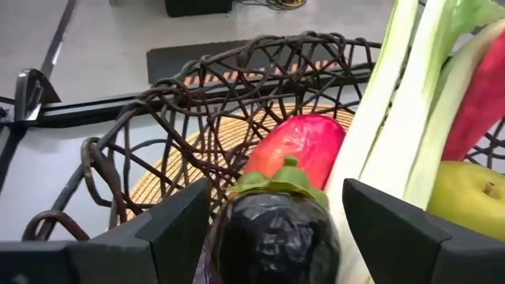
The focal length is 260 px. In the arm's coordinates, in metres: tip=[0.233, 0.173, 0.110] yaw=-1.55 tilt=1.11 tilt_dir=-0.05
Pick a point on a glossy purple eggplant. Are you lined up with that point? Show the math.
Glossy purple eggplant: pixel (272, 241)
Going straight down, the gripper lands at: (275, 197)
Error right in the image ≈ -0.001 m
Error up in the image ≈ -0.020 m
Image right, in the arm's axes = (cos(yaw), sin(yaw)) = (cos(-1.55), sin(-1.55)) = (0.021, -1.000)
Image up, in the arm's axes = (-sin(yaw), cos(yaw)) = (1.000, 0.021)
Move = error right * image right + error up * image up = -0.001 * (0.021, -1.000) + (-0.020) * (1.000, 0.021) = (-0.020, 0.001) m
New position = tip + move = (0.233, 0.173) + (-0.020, 0.001) = (0.213, 0.174) m
Length of the move = sqrt((-0.020)^2 + 0.001^2) = 0.02002 m
Lined up (within 0.02 m)? 0.02002 >= 0.02, so no
